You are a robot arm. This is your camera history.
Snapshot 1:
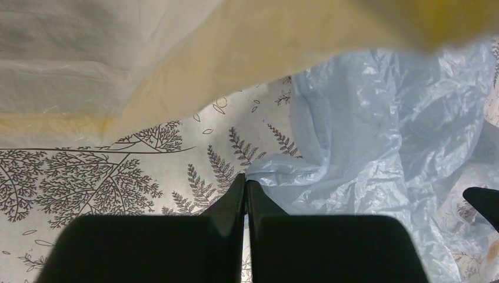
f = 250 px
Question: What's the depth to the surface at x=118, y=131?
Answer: 13.9cm.

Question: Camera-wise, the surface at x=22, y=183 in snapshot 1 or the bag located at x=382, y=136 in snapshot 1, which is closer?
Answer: The surface at x=22, y=183 in snapshot 1.

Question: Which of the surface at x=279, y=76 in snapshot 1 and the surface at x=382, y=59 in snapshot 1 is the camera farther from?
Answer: The surface at x=382, y=59 in snapshot 1.

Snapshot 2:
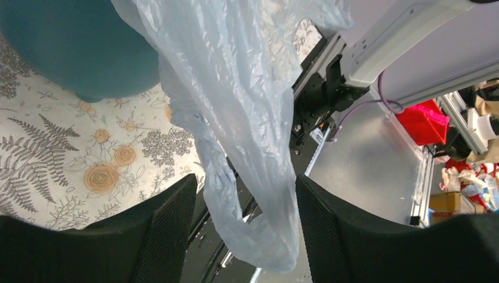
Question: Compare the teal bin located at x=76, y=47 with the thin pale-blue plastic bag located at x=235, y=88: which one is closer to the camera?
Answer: The thin pale-blue plastic bag.

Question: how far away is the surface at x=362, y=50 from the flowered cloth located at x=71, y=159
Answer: 44.2cm.

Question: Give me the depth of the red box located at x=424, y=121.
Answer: 78.7cm.

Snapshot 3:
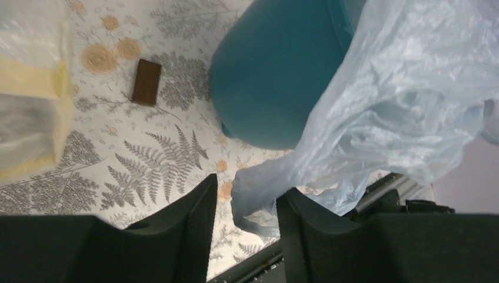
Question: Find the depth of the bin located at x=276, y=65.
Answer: 23.4cm.

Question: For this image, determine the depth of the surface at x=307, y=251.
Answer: 6.7cm.

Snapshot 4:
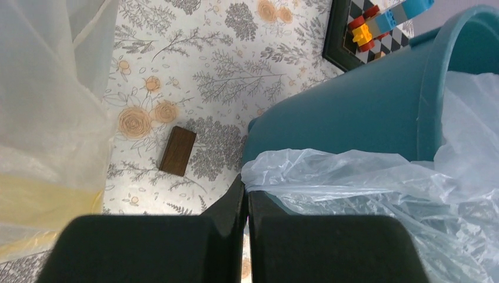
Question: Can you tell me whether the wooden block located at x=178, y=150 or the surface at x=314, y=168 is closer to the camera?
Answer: The surface at x=314, y=168.

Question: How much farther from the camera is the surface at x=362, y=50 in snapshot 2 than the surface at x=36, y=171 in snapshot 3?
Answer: 12.2cm.

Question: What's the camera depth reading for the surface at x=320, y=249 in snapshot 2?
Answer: 10.3cm.

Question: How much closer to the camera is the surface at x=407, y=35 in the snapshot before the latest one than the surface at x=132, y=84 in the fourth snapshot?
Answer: 20.8cm.

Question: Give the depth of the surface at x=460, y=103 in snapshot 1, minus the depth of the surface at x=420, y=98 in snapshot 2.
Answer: -45.9cm.

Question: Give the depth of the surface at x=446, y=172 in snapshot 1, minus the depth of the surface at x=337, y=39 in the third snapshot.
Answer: 11.3cm.

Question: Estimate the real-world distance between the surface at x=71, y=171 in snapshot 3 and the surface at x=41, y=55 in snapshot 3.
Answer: 16.4cm.

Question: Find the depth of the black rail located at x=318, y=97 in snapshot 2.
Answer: 53.0cm.

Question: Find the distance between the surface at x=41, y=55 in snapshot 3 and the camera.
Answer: 17.5cm.

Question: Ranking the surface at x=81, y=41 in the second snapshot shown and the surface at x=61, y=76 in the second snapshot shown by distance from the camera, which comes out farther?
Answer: The surface at x=61, y=76 in the second snapshot shown.

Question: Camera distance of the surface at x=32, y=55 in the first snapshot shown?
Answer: 12.0cm.

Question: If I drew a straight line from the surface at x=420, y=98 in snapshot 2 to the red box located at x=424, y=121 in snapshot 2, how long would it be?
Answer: 9.6cm.

